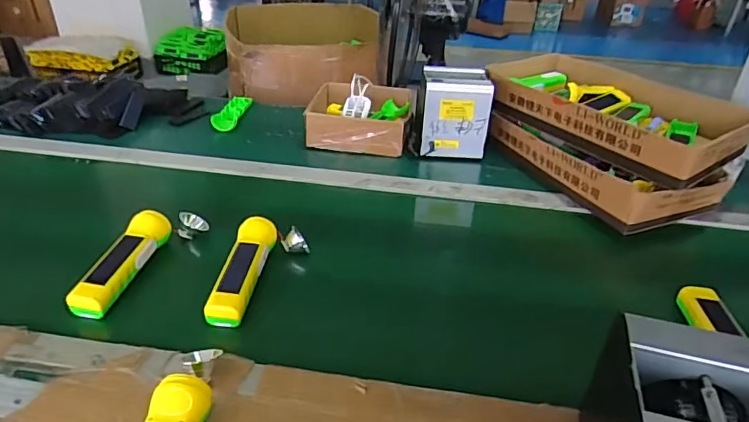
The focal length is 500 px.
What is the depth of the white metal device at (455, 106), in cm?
97.6
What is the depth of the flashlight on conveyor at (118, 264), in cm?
64.7
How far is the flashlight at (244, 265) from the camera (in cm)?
64.4
